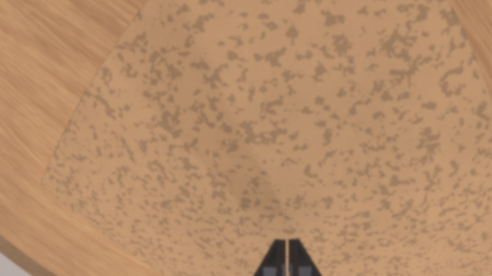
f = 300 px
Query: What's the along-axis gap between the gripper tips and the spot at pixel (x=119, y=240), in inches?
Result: Looks like 1.0 inches.
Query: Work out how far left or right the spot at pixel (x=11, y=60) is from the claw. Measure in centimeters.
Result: It's 26.5 centimeters left.
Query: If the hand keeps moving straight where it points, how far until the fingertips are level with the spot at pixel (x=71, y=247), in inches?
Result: 8.0 inches.
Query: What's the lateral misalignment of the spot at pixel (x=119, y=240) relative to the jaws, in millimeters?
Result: My estimate is 111 millimeters left.
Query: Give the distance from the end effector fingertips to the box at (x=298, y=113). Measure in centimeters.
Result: Approximately 7.2 centimeters.
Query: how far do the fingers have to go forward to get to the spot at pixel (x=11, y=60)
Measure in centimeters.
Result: The spot at pixel (x=11, y=60): 9.3 centimeters.
